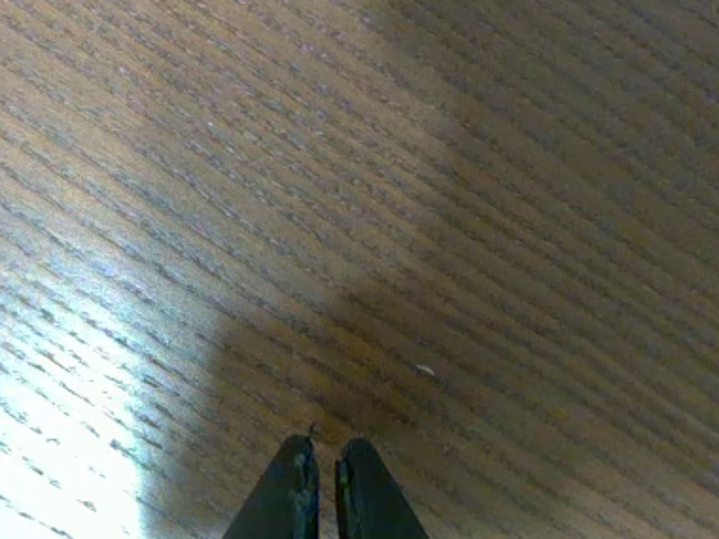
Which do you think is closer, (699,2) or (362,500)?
(362,500)

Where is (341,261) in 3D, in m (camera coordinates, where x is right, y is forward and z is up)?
(-0.003, 0.102, 0.001)

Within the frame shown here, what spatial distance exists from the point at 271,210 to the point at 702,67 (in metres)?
0.079

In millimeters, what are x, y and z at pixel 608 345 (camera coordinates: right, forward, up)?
(43, 108, -13)

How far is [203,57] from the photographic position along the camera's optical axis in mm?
98

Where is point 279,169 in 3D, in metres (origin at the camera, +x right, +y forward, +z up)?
(-0.013, 0.100, 0.017)

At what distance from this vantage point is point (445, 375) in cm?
10.5

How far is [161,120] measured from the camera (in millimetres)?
98

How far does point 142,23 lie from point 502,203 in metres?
0.066

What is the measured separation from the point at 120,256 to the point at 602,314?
0.269ft

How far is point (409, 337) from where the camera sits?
10.4 centimetres

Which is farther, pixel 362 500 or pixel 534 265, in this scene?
pixel 534 265

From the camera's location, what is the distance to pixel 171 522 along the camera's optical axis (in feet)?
0.332

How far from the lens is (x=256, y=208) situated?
10.0 cm

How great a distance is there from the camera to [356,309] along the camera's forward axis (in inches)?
4.05

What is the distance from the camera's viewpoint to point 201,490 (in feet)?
0.333

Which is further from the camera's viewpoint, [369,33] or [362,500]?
[369,33]

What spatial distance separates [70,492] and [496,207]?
8.5 centimetres

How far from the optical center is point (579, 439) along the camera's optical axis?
10.9 centimetres

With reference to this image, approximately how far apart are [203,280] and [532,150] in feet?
0.195
